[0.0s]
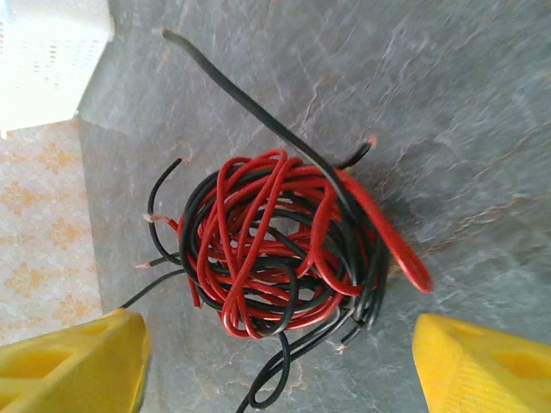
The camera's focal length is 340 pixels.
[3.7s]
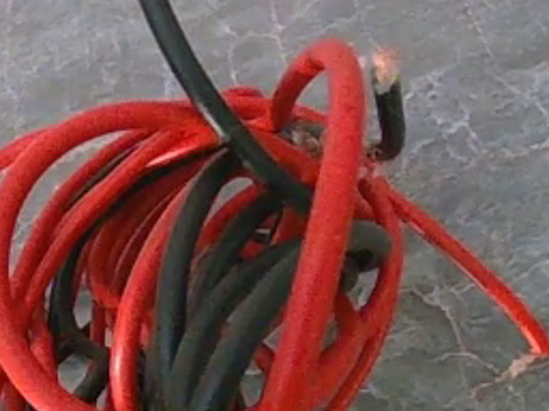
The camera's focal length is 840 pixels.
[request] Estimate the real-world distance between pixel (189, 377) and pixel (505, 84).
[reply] Between pixel (189, 377) and pixel (505, 84), the distance is 11cm.
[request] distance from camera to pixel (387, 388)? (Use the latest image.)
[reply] The range from the camera to pixel (387, 388) is 17cm.
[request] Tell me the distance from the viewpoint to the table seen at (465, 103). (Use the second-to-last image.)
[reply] The table seen at (465, 103) appears at a camera distance of 12cm.
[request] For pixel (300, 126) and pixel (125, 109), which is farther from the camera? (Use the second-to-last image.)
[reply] Seen from the camera, of pixel (300, 126) and pixel (125, 109) the further one is pixel (125, 109).
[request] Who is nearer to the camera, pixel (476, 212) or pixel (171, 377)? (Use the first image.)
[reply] From the camera's viewpoint, the closer of pixel (476, 212) and pixel (171, 377) is pixel (476, 212).
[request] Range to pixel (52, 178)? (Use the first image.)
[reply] Pixel (52, 178) sits 62cm from the camera.
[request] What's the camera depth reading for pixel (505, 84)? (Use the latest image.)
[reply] Seen from the camera, pixel (505, 84) lies at a depth of 18cm.
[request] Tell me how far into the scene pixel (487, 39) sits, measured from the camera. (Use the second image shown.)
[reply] Measured from the camera, pixel (487, 39) is 18cm away.
